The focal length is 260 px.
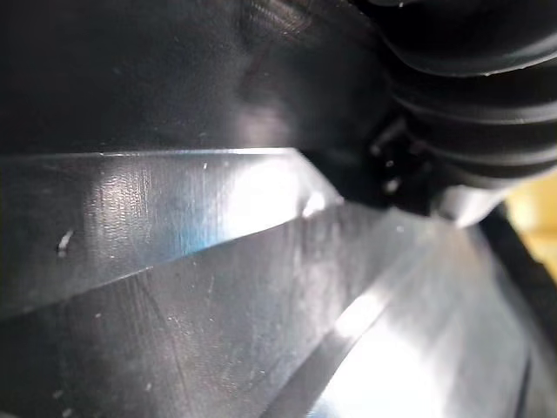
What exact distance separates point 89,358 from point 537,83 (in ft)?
0.496

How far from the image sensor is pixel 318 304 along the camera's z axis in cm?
10.8

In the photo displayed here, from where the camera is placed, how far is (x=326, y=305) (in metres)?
0.112

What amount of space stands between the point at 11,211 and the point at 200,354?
3.19 inches

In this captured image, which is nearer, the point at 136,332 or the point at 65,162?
the point at 136,332

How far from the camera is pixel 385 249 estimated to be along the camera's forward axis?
6.30 inches

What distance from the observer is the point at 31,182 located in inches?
3.69

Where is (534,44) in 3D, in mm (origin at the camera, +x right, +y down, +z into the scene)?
(53, -37, 55)

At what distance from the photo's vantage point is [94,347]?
0.220ft

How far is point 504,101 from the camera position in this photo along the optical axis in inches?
3.55

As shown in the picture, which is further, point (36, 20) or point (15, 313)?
point (15, 313)

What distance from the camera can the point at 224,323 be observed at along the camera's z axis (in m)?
0.080

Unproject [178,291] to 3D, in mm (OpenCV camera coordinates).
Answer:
(-37, 25, 90)

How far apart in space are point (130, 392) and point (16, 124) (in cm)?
9.4

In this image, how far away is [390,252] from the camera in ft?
0.530

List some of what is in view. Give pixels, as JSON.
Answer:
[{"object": "glossy housing", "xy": [218, 260]}]

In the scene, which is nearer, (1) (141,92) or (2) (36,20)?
(2) (36,20)
